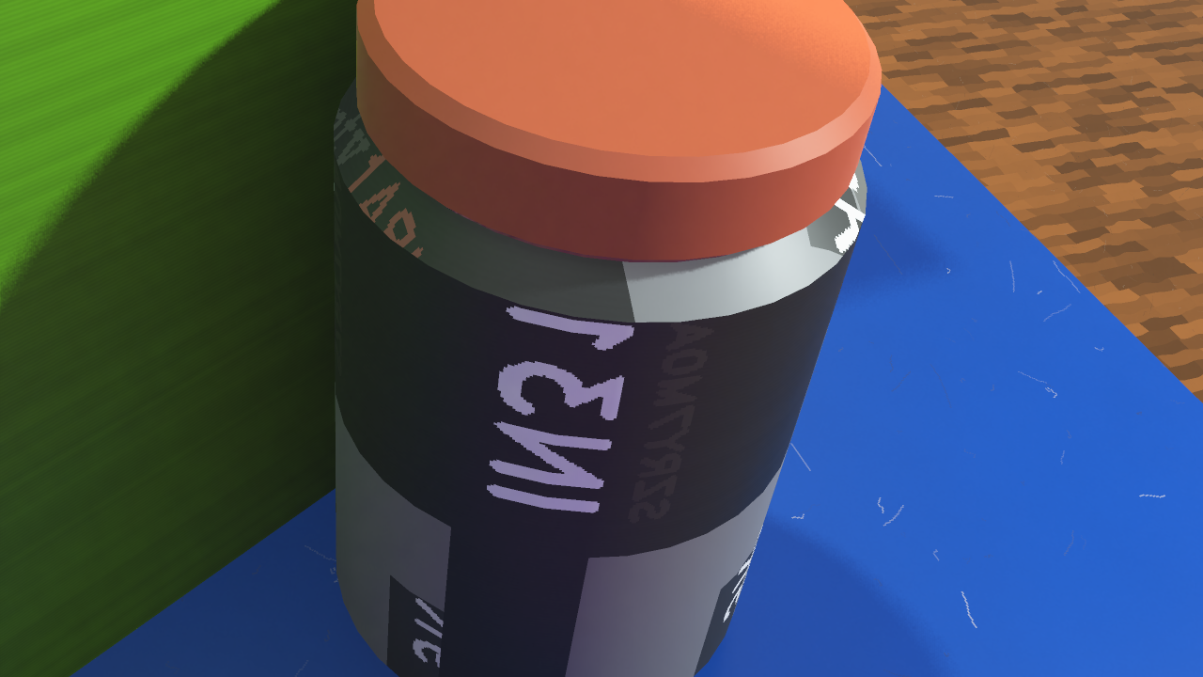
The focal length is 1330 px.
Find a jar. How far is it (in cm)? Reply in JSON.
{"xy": [580, 316], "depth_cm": 15.4}
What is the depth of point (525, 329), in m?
0.156
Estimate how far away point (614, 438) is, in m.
0.168
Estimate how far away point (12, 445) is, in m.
0.178
